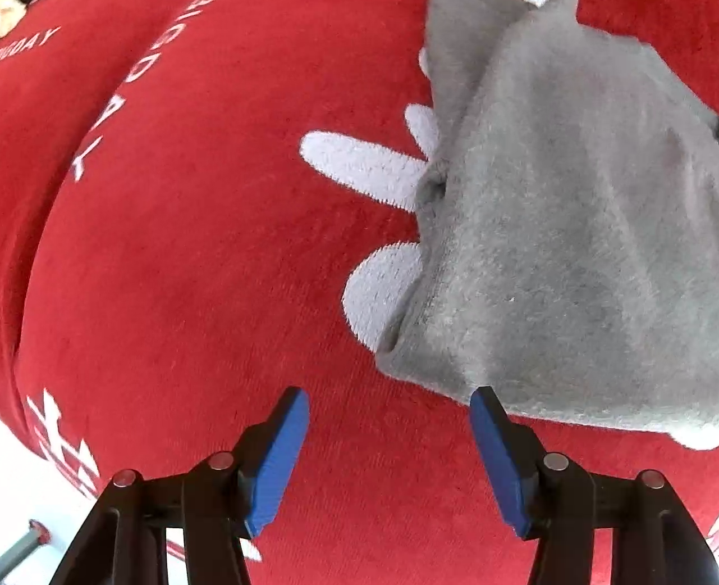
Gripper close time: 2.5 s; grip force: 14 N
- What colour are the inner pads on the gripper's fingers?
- Blue
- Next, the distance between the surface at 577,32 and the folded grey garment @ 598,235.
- 170 mm
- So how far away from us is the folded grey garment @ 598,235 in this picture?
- 122 mm
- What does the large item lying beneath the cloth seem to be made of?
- Soft, plush fabric
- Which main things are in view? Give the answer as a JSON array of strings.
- ["red plush surface with white designs", "grey cloth", "two gripper fingers"]
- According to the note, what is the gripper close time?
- The gripper close time is 2.5 s.
